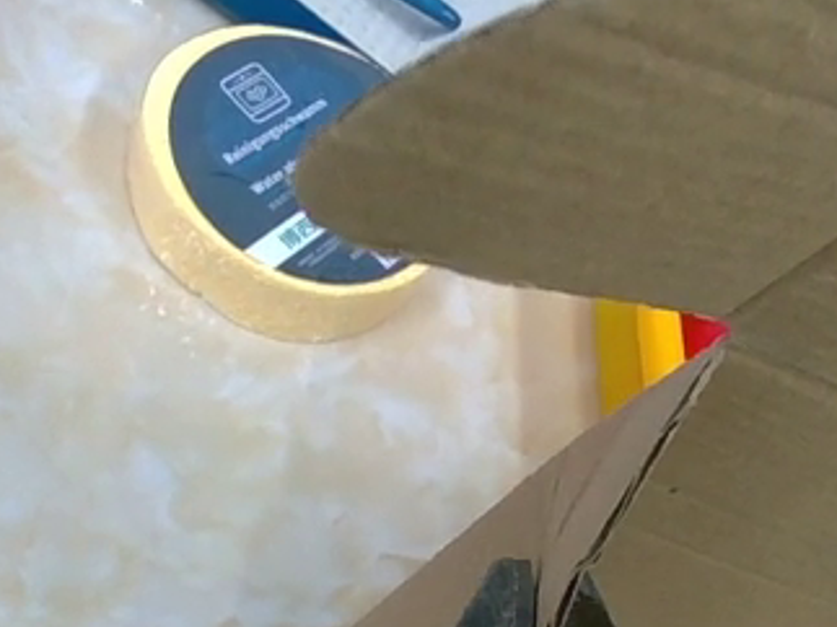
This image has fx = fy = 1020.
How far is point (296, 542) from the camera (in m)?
0.333
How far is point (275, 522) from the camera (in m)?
0.331
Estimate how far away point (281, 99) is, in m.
0.337
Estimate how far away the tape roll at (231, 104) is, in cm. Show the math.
Real span ≈ 10.7 cm
Edge pixels: (238, 26), (297, 339)
Apparent span = √((297 − 238)² + (339 − 26)²) = 319 px
Depth = focal length × real span ÷ apparent span = 1020 × 10.7 ÷ 319 = 34.2 cm
